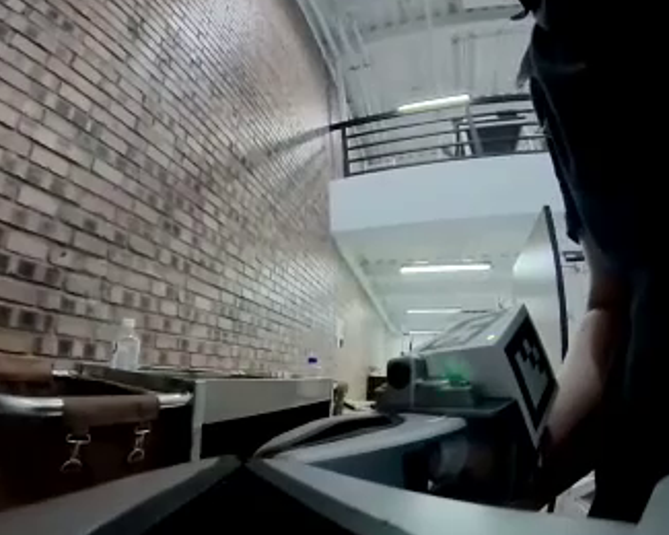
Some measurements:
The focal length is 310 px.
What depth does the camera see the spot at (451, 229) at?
3.23 metres
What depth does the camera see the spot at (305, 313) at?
2.41 metres
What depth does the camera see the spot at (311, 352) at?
2.51 metres
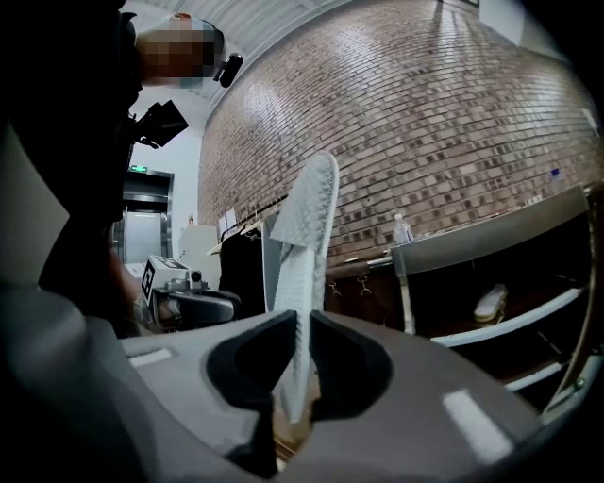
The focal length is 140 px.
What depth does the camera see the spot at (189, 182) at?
2.36 metres
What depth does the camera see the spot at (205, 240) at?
1.78 metres
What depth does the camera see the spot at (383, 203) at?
0.75 metres
